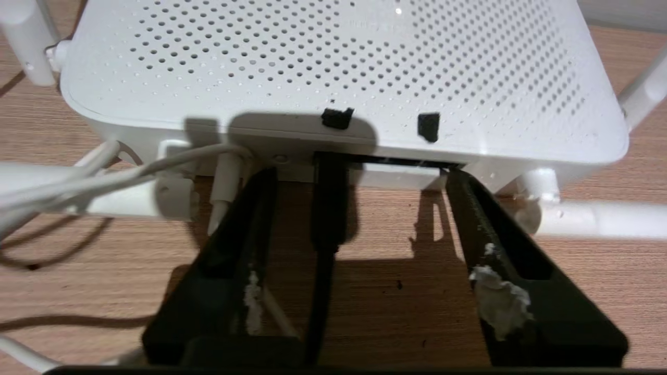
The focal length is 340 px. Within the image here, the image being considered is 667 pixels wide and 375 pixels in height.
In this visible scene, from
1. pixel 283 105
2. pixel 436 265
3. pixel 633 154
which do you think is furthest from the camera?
pixel 633 154

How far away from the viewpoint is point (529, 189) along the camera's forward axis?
117 mm

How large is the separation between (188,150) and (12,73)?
97 mm

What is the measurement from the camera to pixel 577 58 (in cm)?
12.2

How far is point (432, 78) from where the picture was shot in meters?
0.114

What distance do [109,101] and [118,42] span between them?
2.0 centimetres

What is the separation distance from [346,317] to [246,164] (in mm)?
64

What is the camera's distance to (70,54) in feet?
0.324

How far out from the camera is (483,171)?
0.118 meters

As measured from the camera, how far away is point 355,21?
119 mm

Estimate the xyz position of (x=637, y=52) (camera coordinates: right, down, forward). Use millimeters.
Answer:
(186, -87, 207)

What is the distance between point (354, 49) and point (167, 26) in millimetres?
61

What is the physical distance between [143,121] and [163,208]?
0.084ft

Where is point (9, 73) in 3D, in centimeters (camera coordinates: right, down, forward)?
(-13.2, -4.8, 13.6)

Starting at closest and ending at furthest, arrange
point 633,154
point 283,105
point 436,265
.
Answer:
point 283,105, point 436,265, point 633,154

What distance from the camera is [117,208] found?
9.4 cm

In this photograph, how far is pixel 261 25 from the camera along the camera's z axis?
11.2cm

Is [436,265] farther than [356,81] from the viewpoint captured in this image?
Yes

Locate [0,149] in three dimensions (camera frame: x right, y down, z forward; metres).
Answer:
(-0.124, -0.016, 0.124)

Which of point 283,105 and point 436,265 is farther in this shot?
point 436,265

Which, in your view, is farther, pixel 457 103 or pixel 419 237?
pixel 419 237

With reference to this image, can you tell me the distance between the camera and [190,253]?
0.392 ft

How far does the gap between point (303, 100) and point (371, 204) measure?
0.180 feet
